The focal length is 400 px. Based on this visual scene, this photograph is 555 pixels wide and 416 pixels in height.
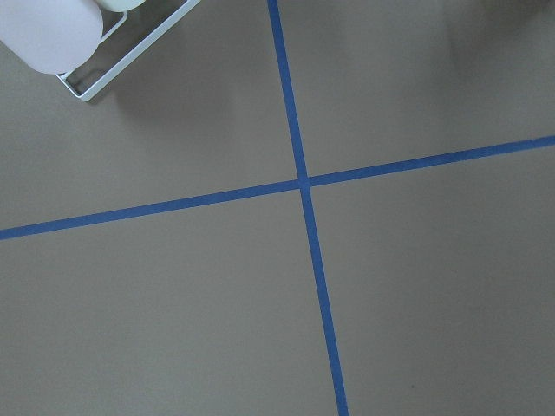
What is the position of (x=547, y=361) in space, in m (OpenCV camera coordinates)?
(0.268, 0.151, 0.399)

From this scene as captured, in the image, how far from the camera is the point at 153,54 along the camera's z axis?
0.410 m

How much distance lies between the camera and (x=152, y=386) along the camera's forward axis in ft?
1.328

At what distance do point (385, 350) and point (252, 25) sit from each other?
13.91 inches

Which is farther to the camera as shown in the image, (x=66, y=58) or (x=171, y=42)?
(x=171, y=42)

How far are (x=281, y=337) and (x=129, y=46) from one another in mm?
331

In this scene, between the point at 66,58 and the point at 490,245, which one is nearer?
the point at 66,58

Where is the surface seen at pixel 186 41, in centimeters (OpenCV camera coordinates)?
(-9.3, -17.2, 41.0)

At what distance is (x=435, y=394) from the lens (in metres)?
0.400

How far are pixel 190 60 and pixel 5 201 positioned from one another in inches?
9.34

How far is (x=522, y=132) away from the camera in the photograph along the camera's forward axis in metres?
0.403

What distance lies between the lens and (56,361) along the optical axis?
0.407m

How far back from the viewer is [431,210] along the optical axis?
40.4cm

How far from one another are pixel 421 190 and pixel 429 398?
20.7 centimetres

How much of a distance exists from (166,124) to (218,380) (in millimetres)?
264

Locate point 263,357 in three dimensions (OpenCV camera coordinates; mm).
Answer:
(-15, 147, 404)

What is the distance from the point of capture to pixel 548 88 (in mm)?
403

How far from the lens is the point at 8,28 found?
0.901 feet

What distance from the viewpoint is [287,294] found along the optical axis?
0.404 meters

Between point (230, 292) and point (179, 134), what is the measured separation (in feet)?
0.549
